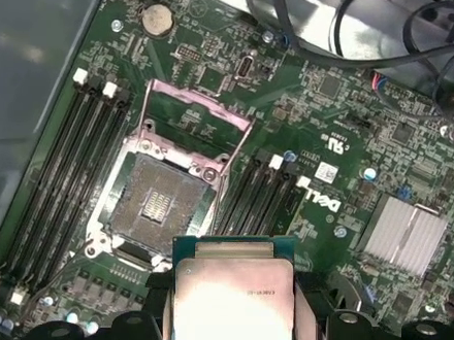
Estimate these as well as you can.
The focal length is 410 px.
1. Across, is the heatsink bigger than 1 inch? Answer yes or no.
Yes.
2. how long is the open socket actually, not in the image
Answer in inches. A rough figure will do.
5 inches.
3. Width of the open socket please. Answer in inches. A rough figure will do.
3 inches.
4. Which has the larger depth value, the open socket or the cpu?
The open socket.
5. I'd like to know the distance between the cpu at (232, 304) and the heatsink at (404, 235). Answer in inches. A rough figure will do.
7 inches.
